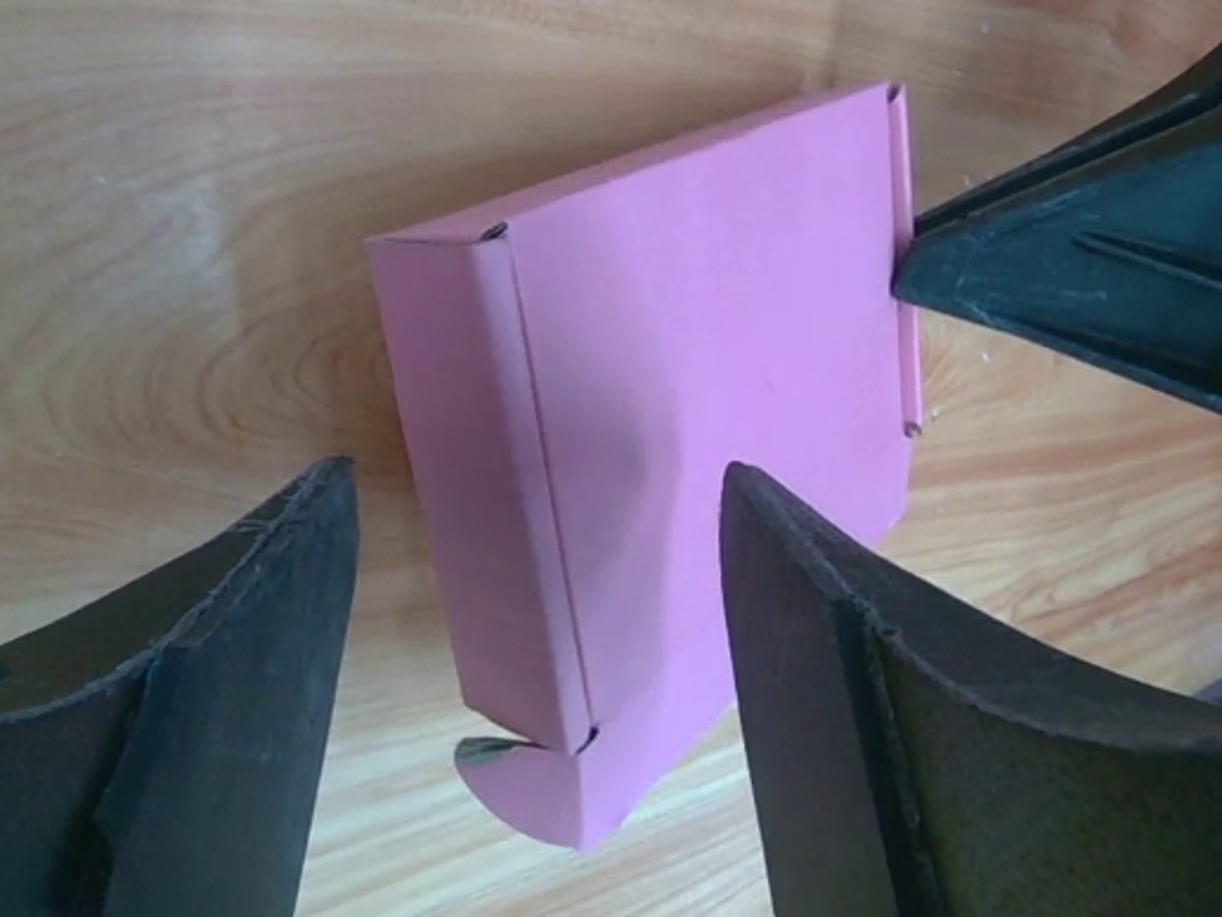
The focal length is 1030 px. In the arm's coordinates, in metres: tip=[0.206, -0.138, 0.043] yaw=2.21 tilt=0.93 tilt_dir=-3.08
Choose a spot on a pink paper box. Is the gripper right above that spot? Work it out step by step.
Pink paper box: at (648, 324)
Where the gripper would land: (536, 478)
Gap right in the image ≈ 0.020 m
Gap up in the image ≈ 0.021 m
Image right, in the arm's axes = (cos(yaw), sin(yaw)) = (cos(2.21), sin(2.21)) = (-0.597, 0.803)
Image up, in the arm's axes = (-sin(yaw), cos(yaw)) = (-0.803, -0.597)
Move = gap right × image right + gap up × image up = 0.020 × (-0.597, 0.803) + 0.021 × (-0.803, -0.597) = (-0.029, 0.004) m
Goal = tip + move = (0.206, -0.138) + (-0.029, 0.004) = (0.177, -0.134) m
Length of the move = √((-0.029)² + 0.004²) = 0.029 m
Lined up (within 0.02 m)? 0.029 ≥ 0.02, so no
